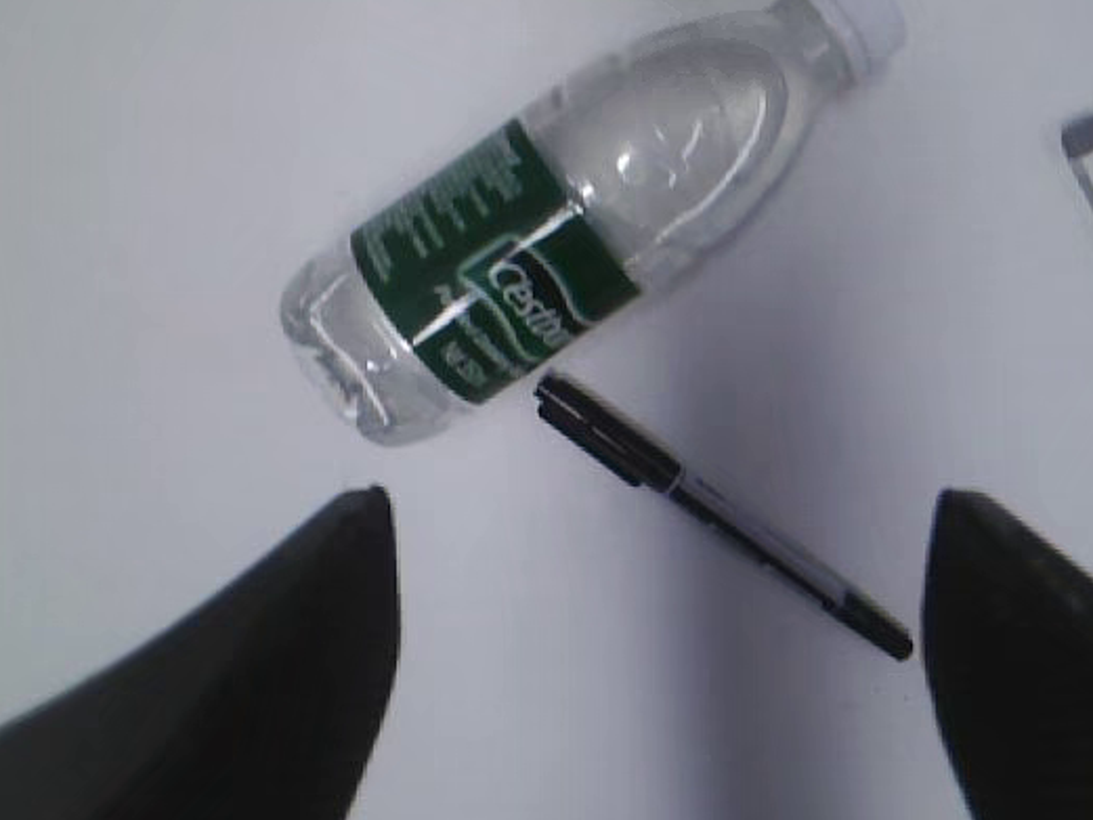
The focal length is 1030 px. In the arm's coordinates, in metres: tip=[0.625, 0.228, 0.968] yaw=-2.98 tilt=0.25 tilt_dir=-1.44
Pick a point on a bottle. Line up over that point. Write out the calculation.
Bottle: pixel (586, 204)
Where the gripper would land: (641, 321)
Offset right in the picture ≈ -0.014 m
Offset up in the picture ≈ 0.037 m
Picture right, in the arm's axes = (cos(yaw), sin(yaw)) = (cos(-2.98), sin(-2.98)) = (-0.987, -0.161)
Picture up, in the arm's axes = (-sin(yaw), cos(yaw)) = (0.161, -0.987)
Move = offset right × picture right + offset up × picture up = -0.014 × (-0.987, -0.161) + 0.037 × (0.161, -0.987) = (0.020, -0.034) m
New position = tip + move = (0.625, 0.228) + (0.020, -0.034) = (0.645, 0.194) m
Length of the move = √(0.020² + (-0.034)²) = 0.039 m
Lined up before the move (within 0.02 m)? 0.039 ≥ 0.02, so no
